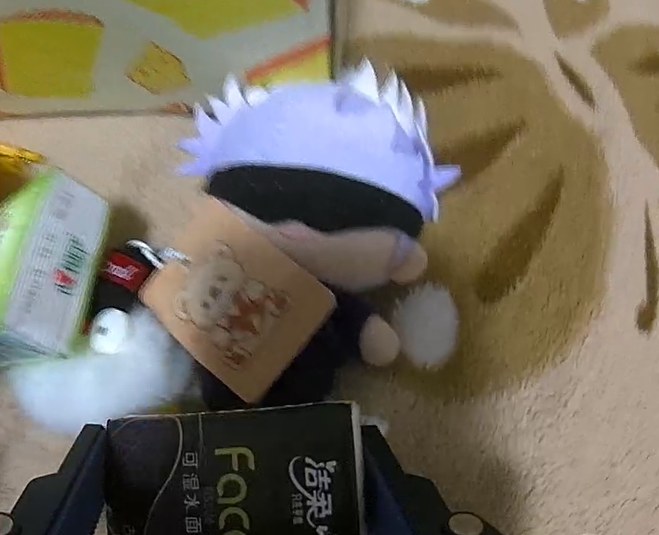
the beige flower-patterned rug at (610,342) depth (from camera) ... 153 mm
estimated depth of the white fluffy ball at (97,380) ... 116 mm
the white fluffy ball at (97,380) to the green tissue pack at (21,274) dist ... 37 mm
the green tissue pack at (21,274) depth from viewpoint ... 101 mm
